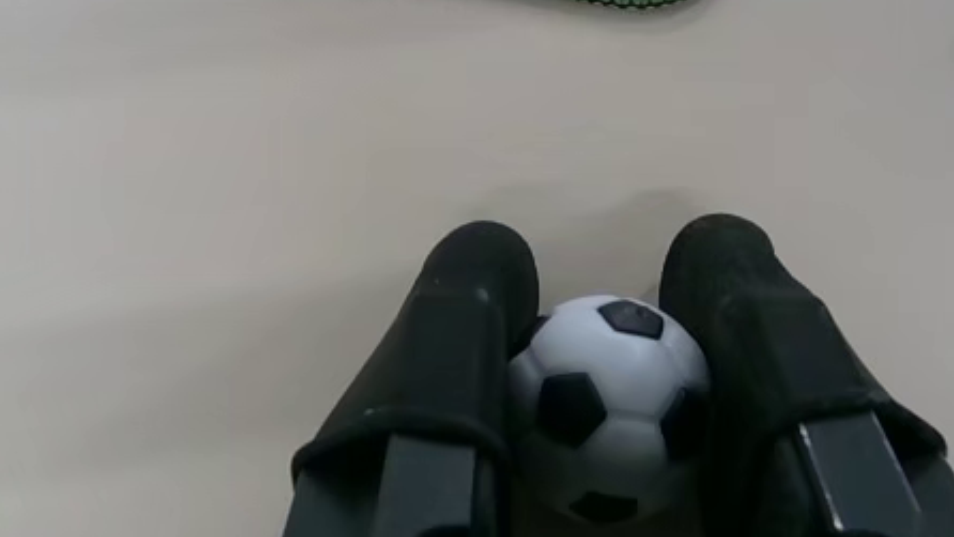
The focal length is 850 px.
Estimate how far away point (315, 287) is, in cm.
11.0
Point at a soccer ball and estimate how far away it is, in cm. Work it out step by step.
Location: (610, 405)
Edge pixels: (609, 296), (609, 523)
Size in pixels = 523 − 296 = 227 px
Actual size ≈ 2.2 cm
Distance from the camera = focal length × actual size / size in pixels = 850 × 2.2 / 227 = 8.2 cm
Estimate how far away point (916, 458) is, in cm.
6.4
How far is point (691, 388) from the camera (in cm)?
7.6
